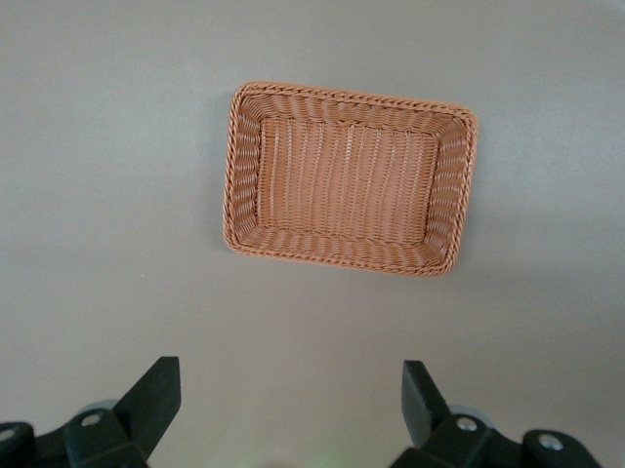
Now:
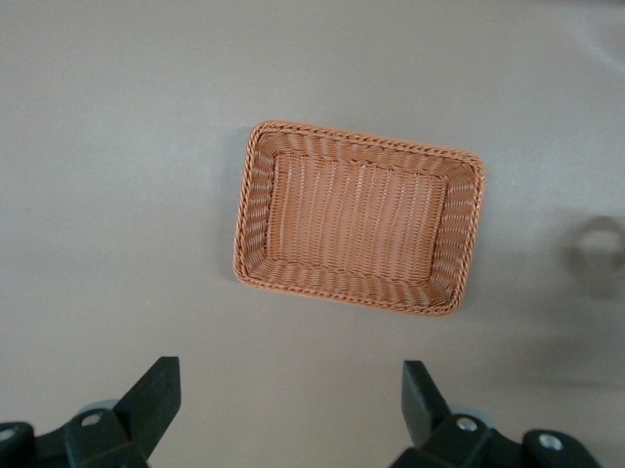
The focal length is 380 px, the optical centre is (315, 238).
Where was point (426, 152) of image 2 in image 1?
[415, 108]
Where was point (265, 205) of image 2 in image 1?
[253, 171]
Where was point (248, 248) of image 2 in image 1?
[238, 215]
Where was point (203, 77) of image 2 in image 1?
[182, 40]
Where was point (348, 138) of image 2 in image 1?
[333, 97]
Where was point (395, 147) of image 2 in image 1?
[383, 104]
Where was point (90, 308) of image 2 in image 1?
[87, 283]
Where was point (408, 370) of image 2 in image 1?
on the gripper
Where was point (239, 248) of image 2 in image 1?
[228, 215]
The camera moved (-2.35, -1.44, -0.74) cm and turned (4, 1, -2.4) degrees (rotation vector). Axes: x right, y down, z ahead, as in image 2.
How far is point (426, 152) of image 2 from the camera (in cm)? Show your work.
Match in image 1: (415, 108)
Lens distortion: small
With the camera's turn undone = (415, 108) rotated by (-4, -1, 2.4) degrees = (411, 142)
Disparity in x = 411 − 426 = -15 px
Pixels from centre = 411 − 315 = 96 px
Depth = (focal length × move right − pixels from centre × move ahead) / disparity = (380 × (-2.35) − 96 × (-0.74)) / (-15) = (-893 − (-71.04)) / (-15) = -821.96 / (-15) = 54.8 cm
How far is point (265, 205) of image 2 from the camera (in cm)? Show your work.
Match in image 1: (253, 171)
Lens distortion: small
With the camera's turn undone = (253, 171) rotated by (-4, -1, 2.4) degrees = (249, 195)
Disparity in x = 249 − 265 = -16 px
Pixels from centre = 249 − 315 = -66 px
Depth = (focal length × move right − pixels from centre × move ahead) / disparity = (380 × (-2.35) − (-66) × (-0.74)) / (-16) = (-893 − 48.84) / (-16) = -941.84 / (-16) = 58.9 cm
